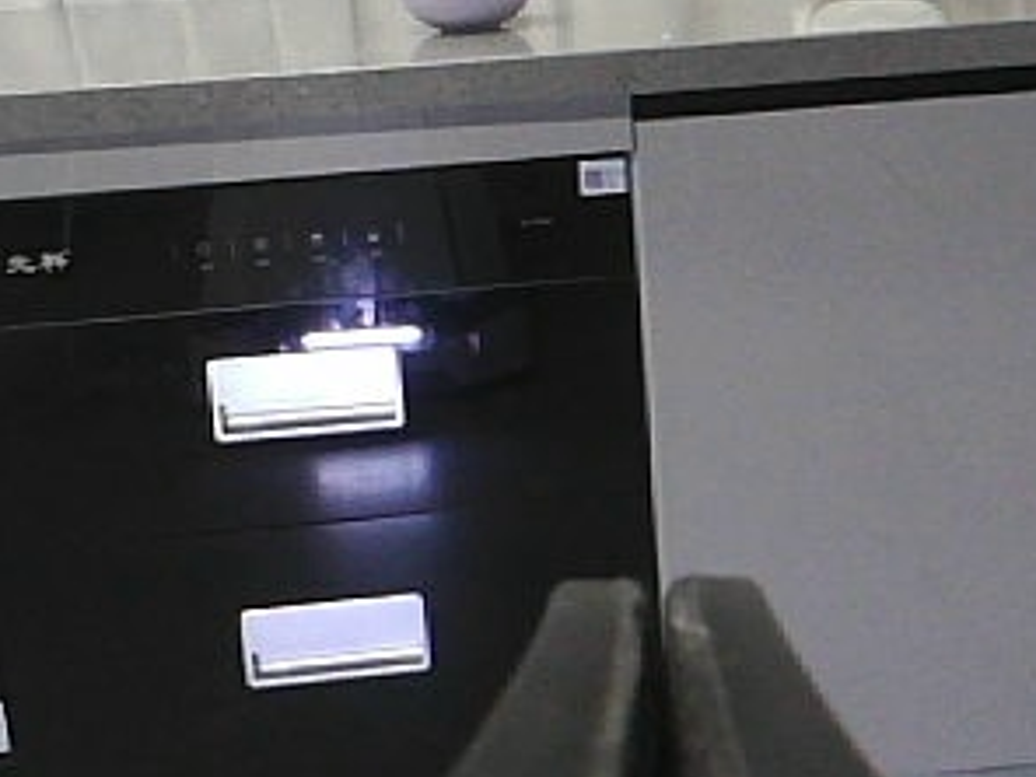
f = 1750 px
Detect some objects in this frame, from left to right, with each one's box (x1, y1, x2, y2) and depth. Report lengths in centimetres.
1. small white object: [242, 592, 430, 690]; 158.4 cm
2. small white object: [578, 158, 630, 200]; 147.8 cm

